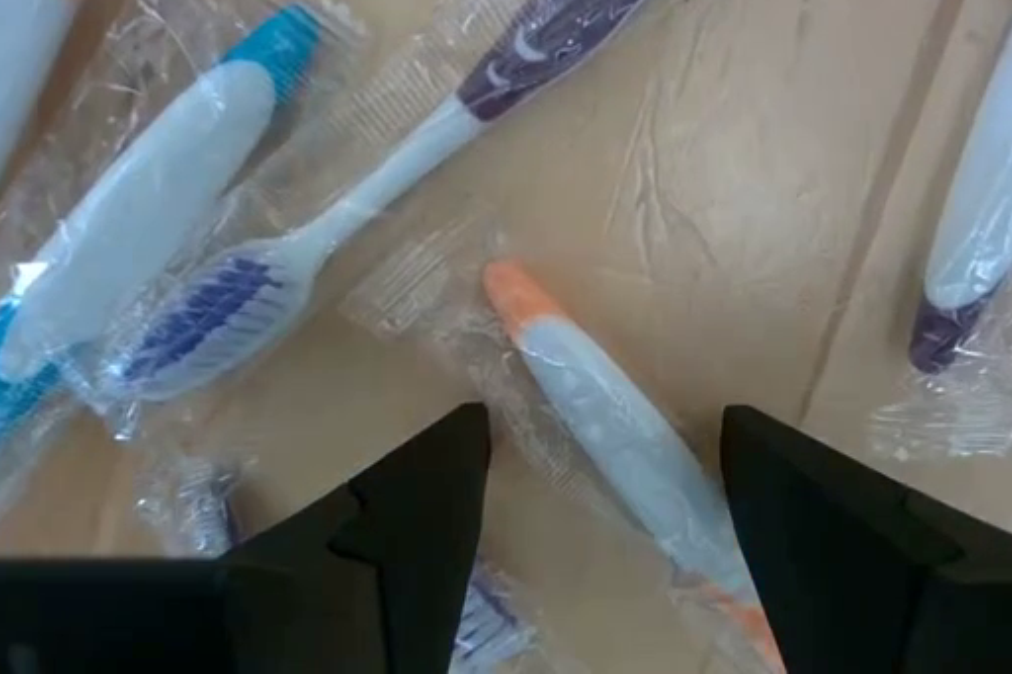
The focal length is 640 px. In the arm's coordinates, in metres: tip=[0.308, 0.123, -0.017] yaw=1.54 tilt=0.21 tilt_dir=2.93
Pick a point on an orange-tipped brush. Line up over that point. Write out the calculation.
Orange-tipped brush: at (591, 408)
Spot straight below the gripper: (604, 430)
Error right in the picture ≈ -0.003 m
Error up in the picture ≈ 0.007 m
Picture right, in the arm's axes = (cos(yaw), sin(yaw)) = (cos(1.54), sin(1.54)) = (0.031, 1.000)
Picture up, in the arm's axes = (-sin(yaw), cos(yaw)) = (-1.000, 0.031)
Move = error right · picture right + error up · picture up = -0.003 · (0.031, 1.000) + 0.007 · (-1.000, 0.031) = (-0.007, -0.003) m
New position = tip + move = (0.308, 0.123) + (-0.007, -0.003) = (0.301, 0.120) m
Length of the move = √((-0.007)² + (-0.003)²) = 0.008 m
Already lined up (within 0.02 m)? 0.008 < 0.02, so yes
